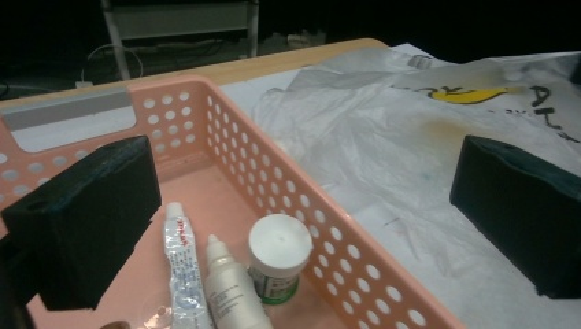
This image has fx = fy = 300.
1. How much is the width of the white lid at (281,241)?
about 0.038 m
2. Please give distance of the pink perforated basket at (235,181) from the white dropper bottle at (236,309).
about 0.124 m
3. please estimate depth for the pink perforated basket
about 0.276 m
